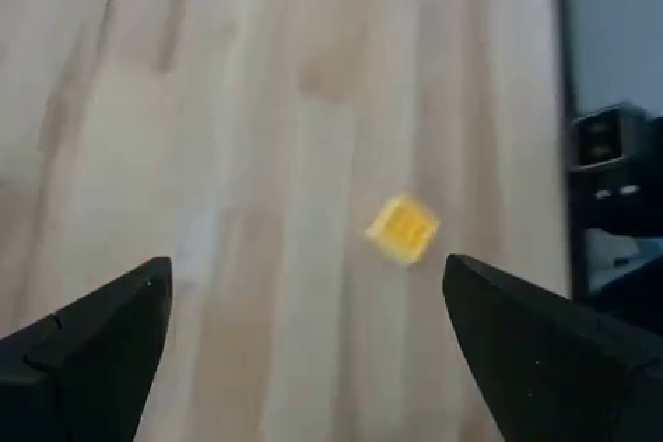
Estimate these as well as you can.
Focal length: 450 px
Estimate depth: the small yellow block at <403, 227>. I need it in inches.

12 in, roughly.

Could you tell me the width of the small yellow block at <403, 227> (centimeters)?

4 cm, roughly.

